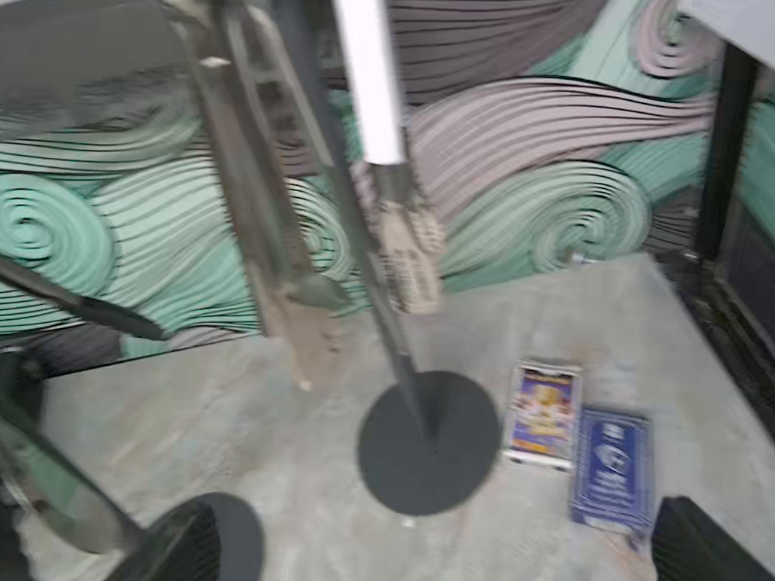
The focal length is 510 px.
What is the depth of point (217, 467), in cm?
50.4
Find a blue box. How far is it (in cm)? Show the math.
Position in the image: (610, 503)
Edge pixels: (609, 529), (621, 413)
Apparent size = sqrt((621 - 609)^2 + (529 - 413)^2) = 117 px
Real size ≈ 9.4 cm
Distance = focal length * real size / apparent size = 510 * 9.4 / 117 = 41.0 cm
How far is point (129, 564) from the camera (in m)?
0.077
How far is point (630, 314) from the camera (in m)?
0.565
